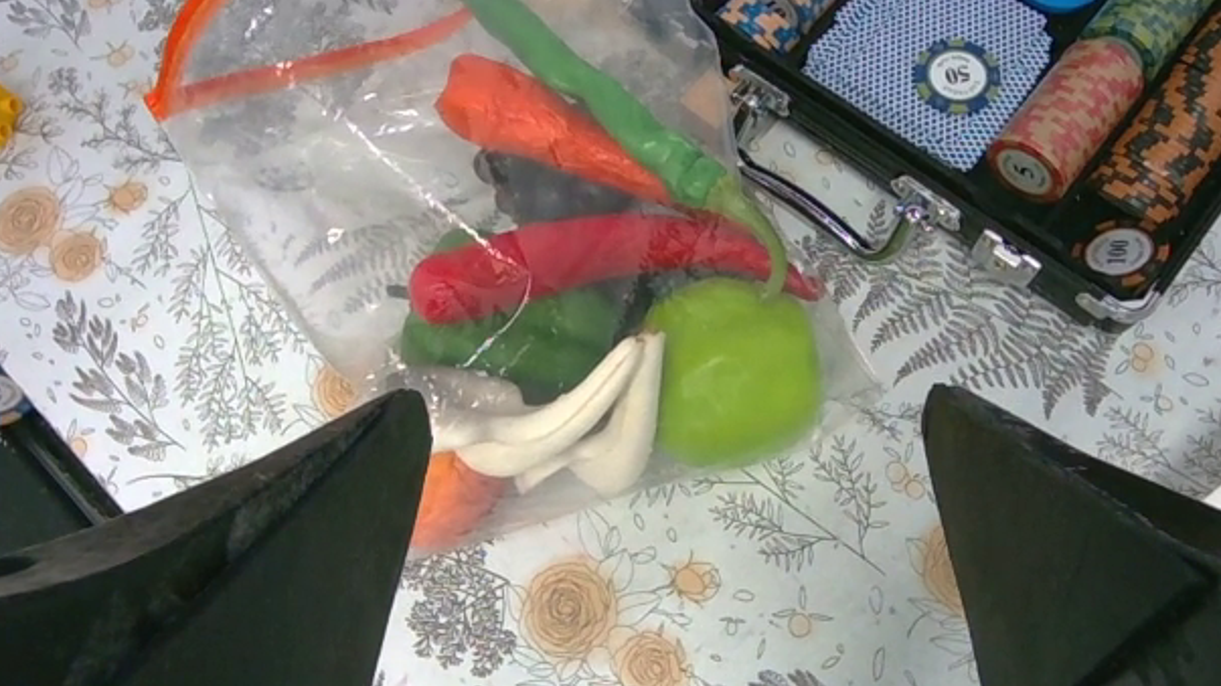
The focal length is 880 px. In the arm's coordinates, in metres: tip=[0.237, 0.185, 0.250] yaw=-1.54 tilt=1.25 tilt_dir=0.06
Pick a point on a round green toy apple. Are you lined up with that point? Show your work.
Round green toy apple: pixel (738, 393)
Spot straight below the gripper: (730, 544)
Offset right in the picture: about 0.007 m
Offset up in the picture: about 0.048 m
Picture right, in the arm's axes = (cos(yaw), sin(yaw)) = (cos(-1.54), sin(-1.54)) = (0.031, -1.000)
Picture up, in the arm's axes = (-sin(yaw), cos(yaw)) = (1.000, 0.031)
Move = offset right * picture right + offset up * picture up = 0.007 * (0.031, -1.000) + 0.048 * (1.000, 0.031) = (0.048, -0.006) m
New position = tip + move = (0.237, 0.185) + (0.048, -0.006) = (0.285, 0.179) m
Distance to move = sqrt(0.048^2 + (-0.006)^2) = 0.048 m
Lined up (within 0.02 m)? 0.048 >= 0.02, so no
